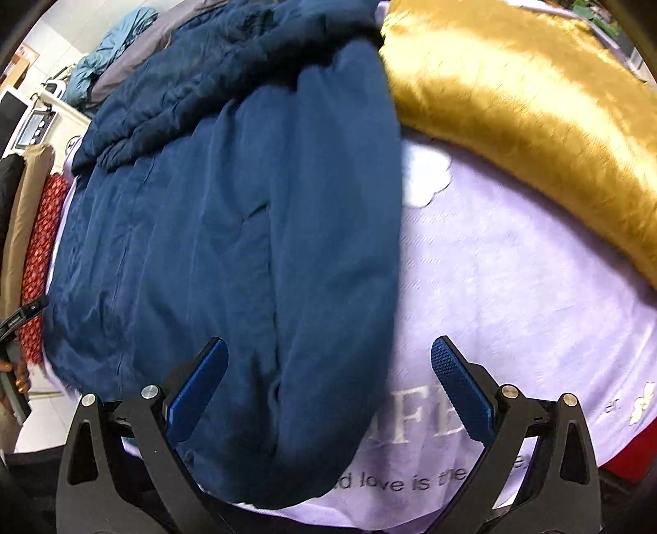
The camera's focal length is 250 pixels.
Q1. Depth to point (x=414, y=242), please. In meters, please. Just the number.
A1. 0.144

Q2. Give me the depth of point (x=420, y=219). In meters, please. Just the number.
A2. 0.146

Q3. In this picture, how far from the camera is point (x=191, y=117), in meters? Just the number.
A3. 0.203

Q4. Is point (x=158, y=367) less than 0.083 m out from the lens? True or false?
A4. False

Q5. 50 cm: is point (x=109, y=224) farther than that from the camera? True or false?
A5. False

